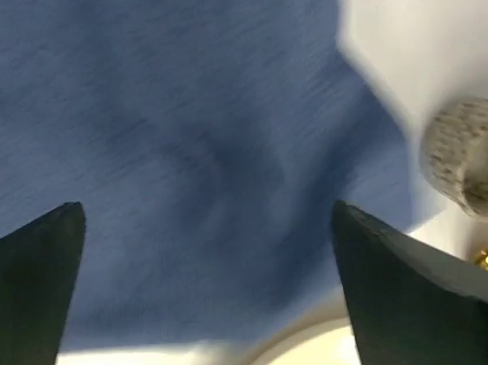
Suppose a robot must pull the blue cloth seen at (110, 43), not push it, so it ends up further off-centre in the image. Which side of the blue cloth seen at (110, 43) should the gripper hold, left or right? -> left
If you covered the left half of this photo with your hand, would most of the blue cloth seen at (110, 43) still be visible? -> no
